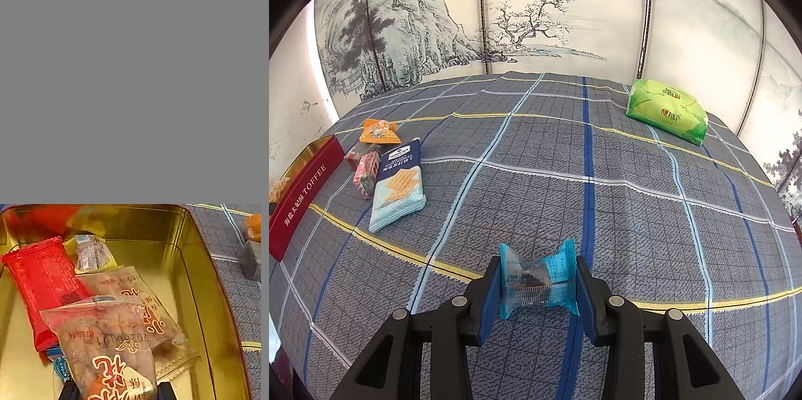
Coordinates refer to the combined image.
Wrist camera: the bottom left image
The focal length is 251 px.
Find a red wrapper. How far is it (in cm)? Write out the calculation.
Pixel: (42, 285)
Edges: (24, 303), (79, 282)
Apparent span = √((79 − 24)² + (303 − 282)²) = 59 px
True span ≈ 4.7 cm
Distance = focal length × true span / apparent span = 251 × 4.7 / 59 = 20.0 cm
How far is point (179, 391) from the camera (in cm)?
16.9
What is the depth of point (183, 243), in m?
0.221
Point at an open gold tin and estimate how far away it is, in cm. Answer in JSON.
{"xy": [209, 301], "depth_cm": 17.7}
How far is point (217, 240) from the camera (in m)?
0.265
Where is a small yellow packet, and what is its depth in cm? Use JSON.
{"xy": [90, 252], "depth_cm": 20.5}
